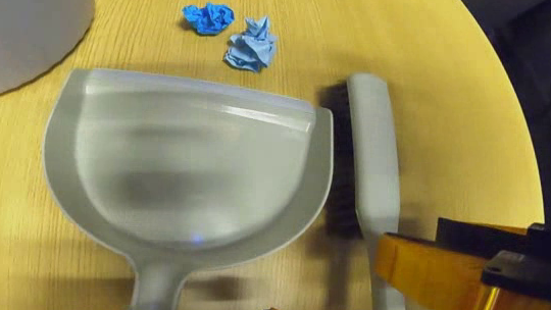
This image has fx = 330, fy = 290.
**Question:** Which is the more faraway one, pixel (352, 67) or pixel (36, 99)?
**Answer:** pixel (352, 67)

**Question:** how far apart pixel (26, 201) and pixel (352, 67)
Give it in m. Roughly is fine.
**Answer:** 0.29

**Question:** If I'm looking through this camera, how far away is pixel (35, 266)? Give it in m. Roughly is fine.
**Answer:** 0.15

**Question:** For this image, determine the depth of pixel (26, 201). Give it in m. Roughly is fine.
**Answer:** 0.16

**Question:** I'd like to know which is nearer the camera: pixel (104, 52) or pixel (338, 60).
**Answer:** pixel (104, 52)

**Question:** If I'm looking through this camera, how far away is pixel (105, 288)? Give it in m. Roughly is fine.
**Answer:** 0.16

**Question:** Based on this photo, what's the distance between pixel (105, 288) and pixel (35, 266)? Give it in m. Roughly is fine.
**Answer:** 0.05

